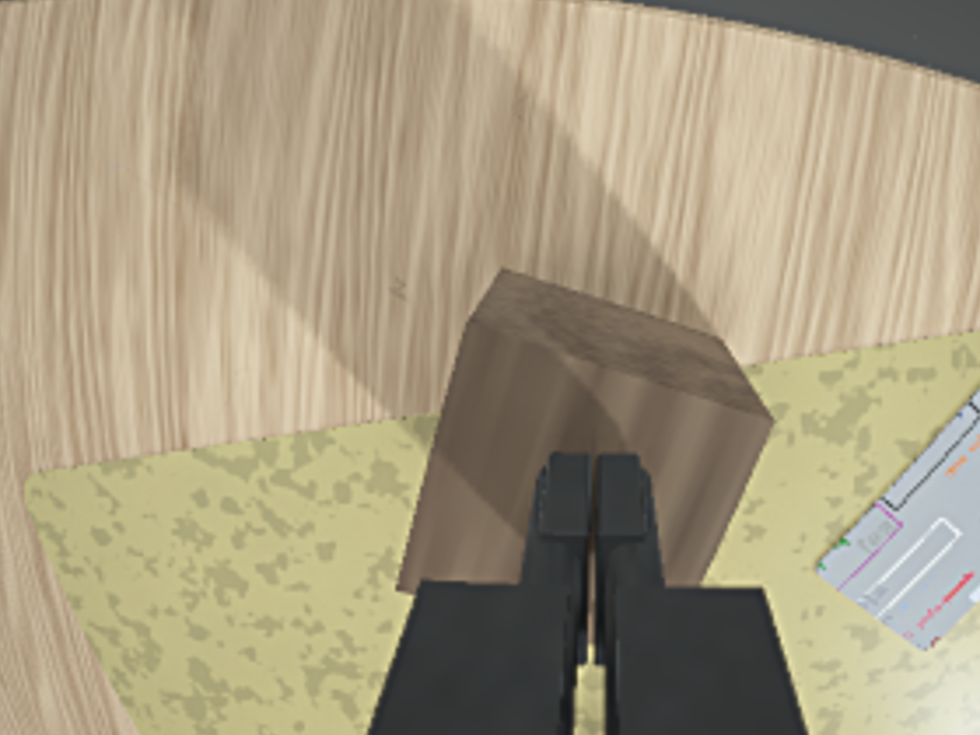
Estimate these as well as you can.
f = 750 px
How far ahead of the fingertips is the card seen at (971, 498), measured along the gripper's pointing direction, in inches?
2.2
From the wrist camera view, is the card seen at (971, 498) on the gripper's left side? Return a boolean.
False
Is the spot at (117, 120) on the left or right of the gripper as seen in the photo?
left
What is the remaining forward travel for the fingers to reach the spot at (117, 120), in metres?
0.056
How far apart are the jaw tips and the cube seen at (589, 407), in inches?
0.7
